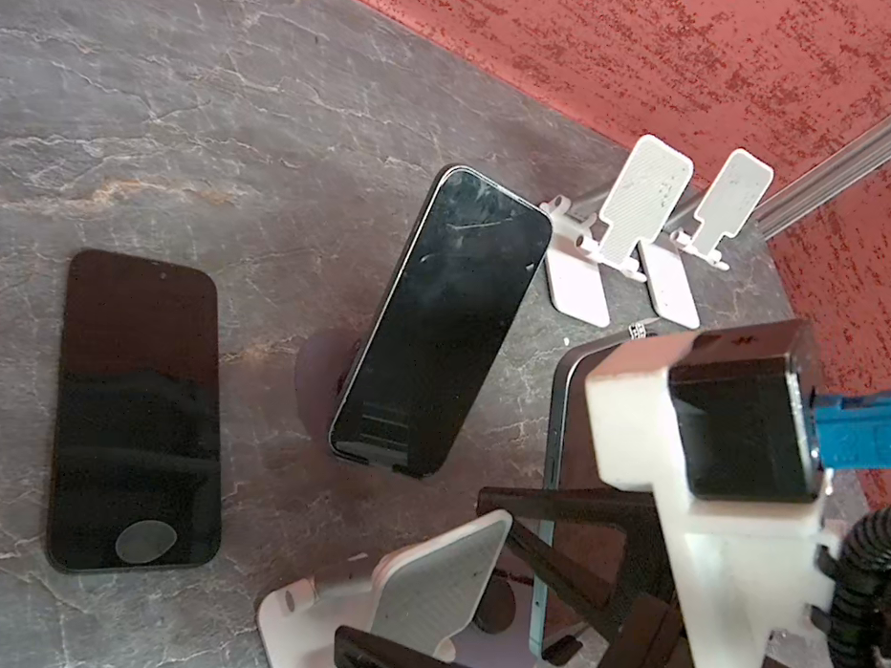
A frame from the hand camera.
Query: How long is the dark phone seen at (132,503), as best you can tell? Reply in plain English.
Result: I'd guess 14.5 cm.
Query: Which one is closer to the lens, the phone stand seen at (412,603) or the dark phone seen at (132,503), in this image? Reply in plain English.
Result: the phone stand
